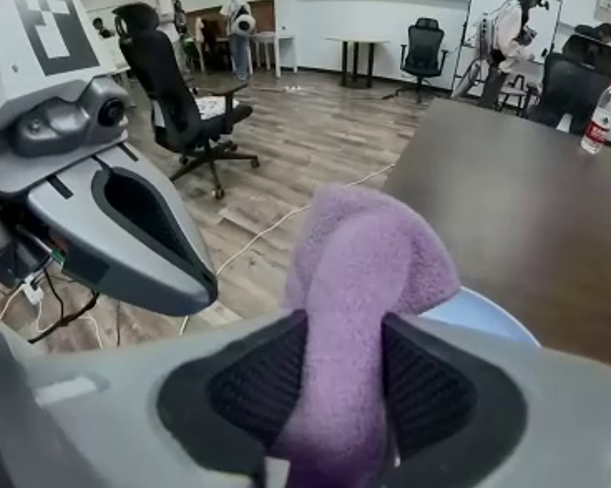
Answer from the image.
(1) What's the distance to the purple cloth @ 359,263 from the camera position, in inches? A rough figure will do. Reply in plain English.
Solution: In this image, the depth of the purple cloth @ 359,263 is roughly 4 in.
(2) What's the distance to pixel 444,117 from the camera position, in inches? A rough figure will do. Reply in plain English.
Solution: In this image, the depth of pixel 444,117 is roughly 23 in.
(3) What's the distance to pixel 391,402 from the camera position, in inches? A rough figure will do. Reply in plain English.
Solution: In this image, the depth of pixel 391,402 is roughly 4 in.
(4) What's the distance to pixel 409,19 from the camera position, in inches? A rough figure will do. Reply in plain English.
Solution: In this image, the depth of pixel 409,19 is roughly 99 in.
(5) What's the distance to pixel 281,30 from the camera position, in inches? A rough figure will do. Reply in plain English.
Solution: In this image, the depth of pixel 281,30 is roughly 141 in.
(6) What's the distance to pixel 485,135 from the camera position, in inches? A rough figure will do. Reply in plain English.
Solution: In this image, the depth of pixel 485,135 is roughly 19 in.
